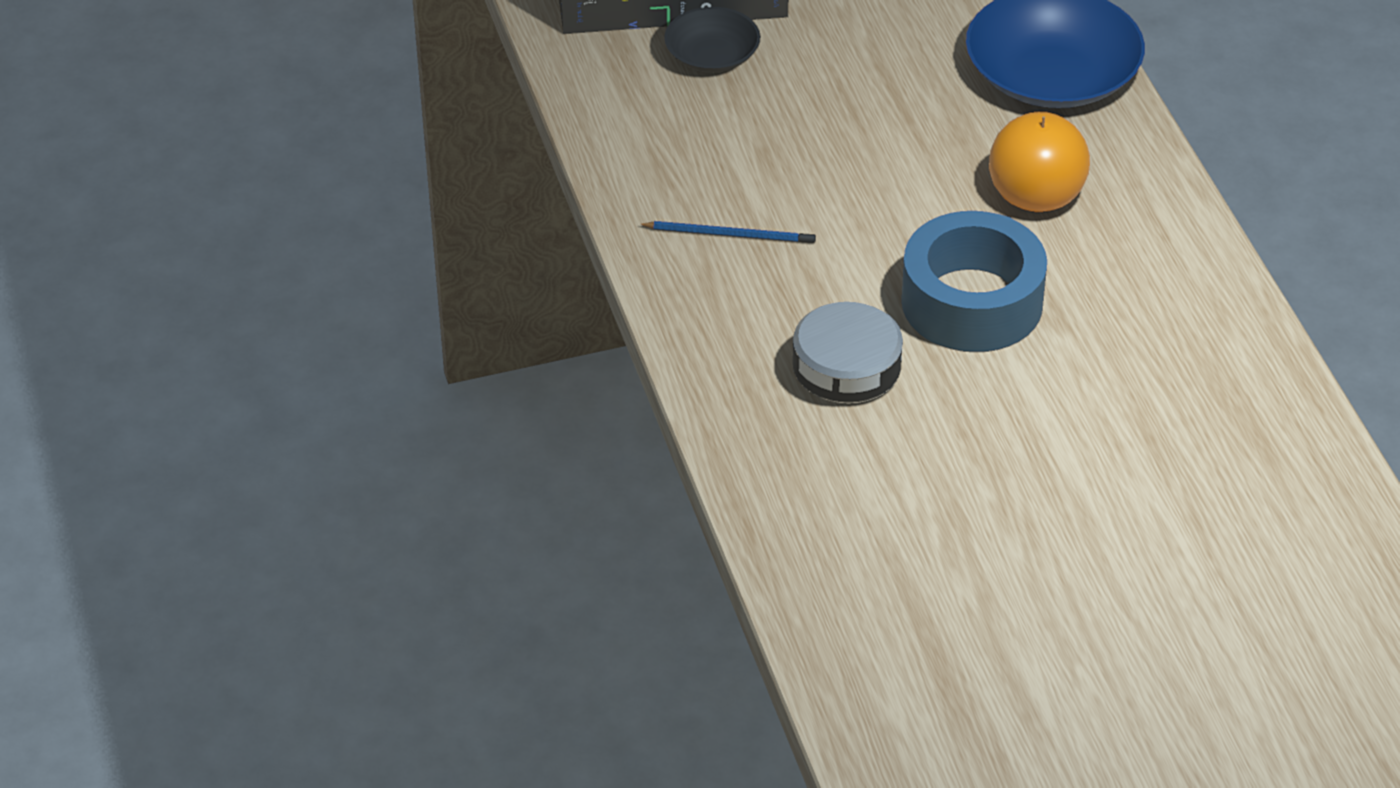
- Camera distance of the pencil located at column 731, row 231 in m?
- 2.64 m
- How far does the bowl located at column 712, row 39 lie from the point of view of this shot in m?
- 2.82 m
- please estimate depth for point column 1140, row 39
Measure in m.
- 2.76 m
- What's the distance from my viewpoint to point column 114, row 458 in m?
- 3.56 m
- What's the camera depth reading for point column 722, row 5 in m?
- 2.82 m
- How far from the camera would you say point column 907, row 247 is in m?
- 2.57 m
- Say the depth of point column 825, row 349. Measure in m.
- 2.50 m
